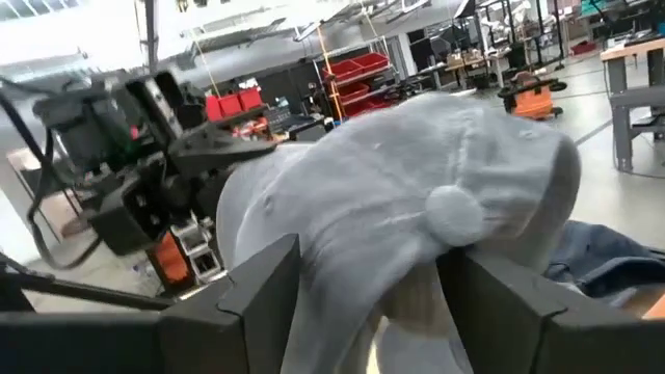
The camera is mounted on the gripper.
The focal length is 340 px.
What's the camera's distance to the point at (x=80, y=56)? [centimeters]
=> 387.2
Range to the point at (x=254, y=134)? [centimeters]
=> 228.5
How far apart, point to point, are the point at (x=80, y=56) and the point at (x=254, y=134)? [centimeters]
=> 311.1
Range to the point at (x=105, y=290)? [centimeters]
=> 56.8
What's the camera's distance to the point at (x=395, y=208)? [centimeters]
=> 10.0
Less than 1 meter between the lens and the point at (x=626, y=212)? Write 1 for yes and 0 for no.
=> 0
